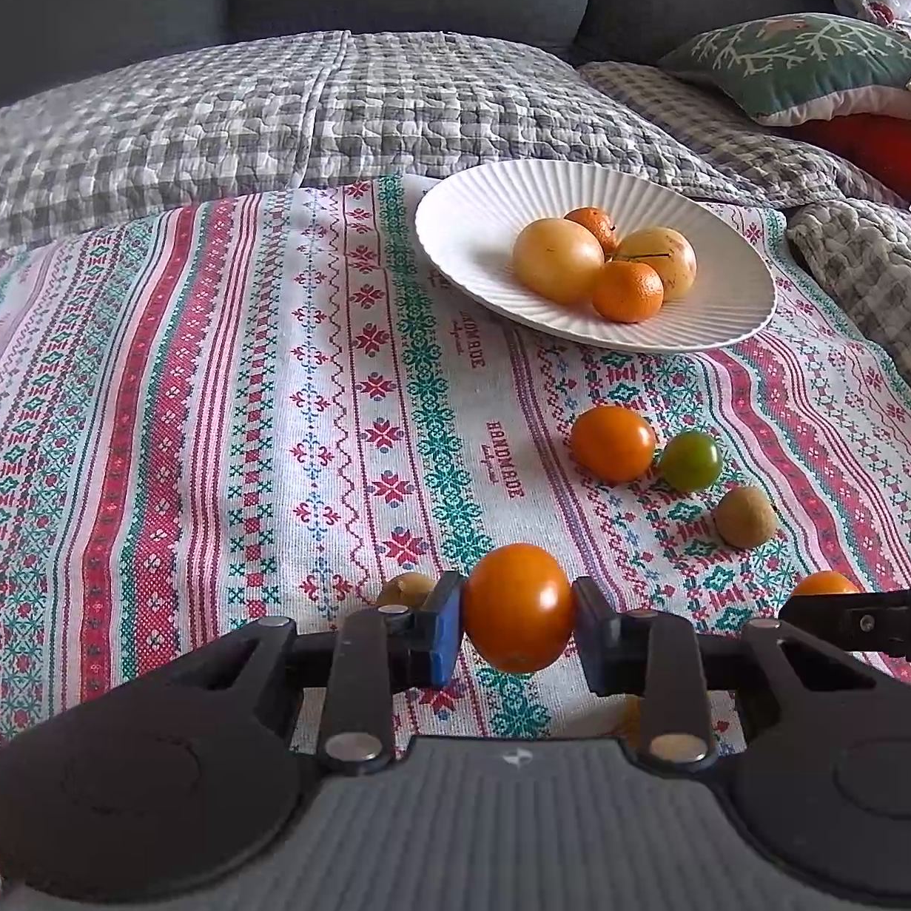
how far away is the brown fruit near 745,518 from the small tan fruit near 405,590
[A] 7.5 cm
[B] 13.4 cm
[B] 13.4 cm
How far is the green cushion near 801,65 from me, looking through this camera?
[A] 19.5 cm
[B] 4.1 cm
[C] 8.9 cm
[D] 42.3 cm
[D] 42.3 cm
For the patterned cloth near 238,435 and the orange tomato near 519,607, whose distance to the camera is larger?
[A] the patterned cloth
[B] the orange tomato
[A] the patterned cloth
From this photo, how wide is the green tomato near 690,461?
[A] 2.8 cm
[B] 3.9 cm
[A] 2.8 cm
